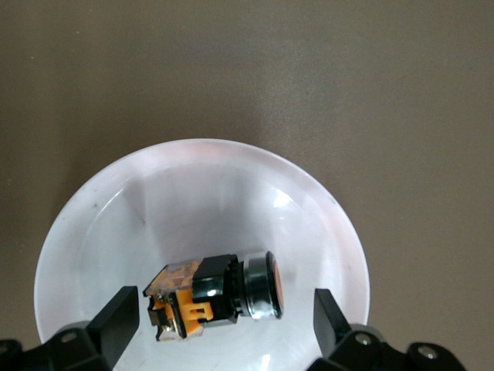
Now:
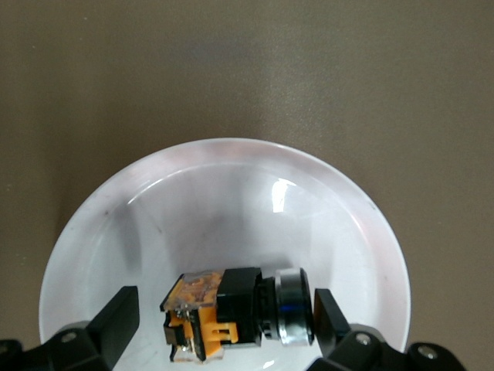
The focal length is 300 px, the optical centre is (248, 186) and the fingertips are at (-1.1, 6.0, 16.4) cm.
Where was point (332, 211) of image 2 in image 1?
[302, 207]
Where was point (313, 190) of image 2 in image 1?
[285, 188]
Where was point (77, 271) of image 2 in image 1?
[69, 258]
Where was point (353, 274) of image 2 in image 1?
[320, 264]
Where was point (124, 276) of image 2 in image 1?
[112, 263]
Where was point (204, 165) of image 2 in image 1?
[184, 163]
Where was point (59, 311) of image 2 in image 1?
[52, 295]
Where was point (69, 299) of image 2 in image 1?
[61, 284]
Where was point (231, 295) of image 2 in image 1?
[206, 278]
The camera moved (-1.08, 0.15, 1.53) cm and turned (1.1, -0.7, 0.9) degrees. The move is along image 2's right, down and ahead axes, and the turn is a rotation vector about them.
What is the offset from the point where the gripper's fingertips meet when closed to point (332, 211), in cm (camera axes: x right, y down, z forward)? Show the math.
Match in image 1: (302, 207)
Lens distortion: small
Without the rotation = (302, 207) rotated by (-1.1, 0.7, -0.9) degrees = (306, 212)
Shift in x = 306 − 332 = -26 px
Pixels from centre = 306 − 248 = 58 px
Depth = (focal length × move right − pixels from centre × move ahead) / shift = (300 × (-1.08) − 58 × 1.53) / (-26) = (-324 − 88.74) / (-26) = -412.74 / (-26) = 15.9 cm
Right of the camera = (x − centre x) × depth / focal length = (332 − 248) × 15.9 / 300 = 4.5 cm
Down from the camera = (y − centre y) × depth / focal length = (211 − 186) × 15.9 / 300 = 1.3 cm
Offset = (right, down, depth) − fingertips = (4.5, 1.3, 15.9) − (-1.1, 6.0, 16.4) = (5.6, -4.7, -0.5) cm
Between the fingers? no
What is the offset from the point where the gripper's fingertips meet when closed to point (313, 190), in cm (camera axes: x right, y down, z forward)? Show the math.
Match in image 1: (285, 188)
Lens distortion: small
Without the rotation = (285, 188) rotated by (-1.1, 0.7, -0.9) degrees = (289, 193)
Shift in x = 289 − 313 = -24 px
Pixels from centre = 289 − 248 = 41 px
Depth = (focal length × move right − pixels from centre × move ahead) / shift = (300 × (-1.08) − 41 × 1.53) / (-24) = (-324 − 62.73) / (-24) = -386.73 / (-24) = 16.1 cm
Right of the camera = (x − centre x) × depth / focal length = (313 − 248) × 16.1 / 300 = 3.5 cm
Down from the camera = (y − centre y) × depth / focal length = (190 − 186) × 16.1 / 300 = 0.2 cm
Offset = (right, down, depth) − fingertips = (3.5, 0.2, 16.1) − (-1.1, 6.0, 16.4) = (4.6, -5.8, -0.3) cm
Between the fingers? no
